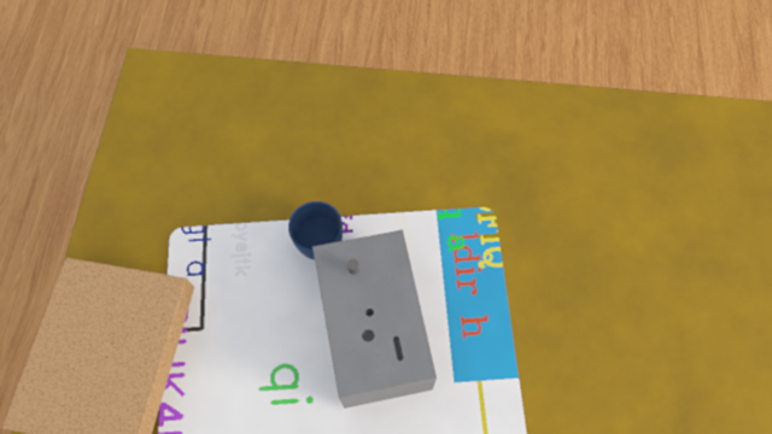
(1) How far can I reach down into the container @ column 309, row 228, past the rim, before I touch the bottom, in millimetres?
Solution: 25 millimeters
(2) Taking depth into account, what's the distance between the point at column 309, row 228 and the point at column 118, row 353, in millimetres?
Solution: 175 millimeters
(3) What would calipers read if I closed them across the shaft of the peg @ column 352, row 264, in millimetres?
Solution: 8 millimeters
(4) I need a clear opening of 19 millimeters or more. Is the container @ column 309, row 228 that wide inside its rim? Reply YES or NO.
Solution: YES
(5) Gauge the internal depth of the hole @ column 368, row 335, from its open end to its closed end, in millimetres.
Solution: 7 millimeters
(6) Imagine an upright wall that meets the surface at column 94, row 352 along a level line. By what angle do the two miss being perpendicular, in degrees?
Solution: 0°
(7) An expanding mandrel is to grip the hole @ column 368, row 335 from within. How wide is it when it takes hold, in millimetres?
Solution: 9 millimeters
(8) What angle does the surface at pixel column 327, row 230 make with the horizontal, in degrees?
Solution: 0°
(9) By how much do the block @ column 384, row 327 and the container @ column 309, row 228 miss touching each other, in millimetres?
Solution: 6 millimeters
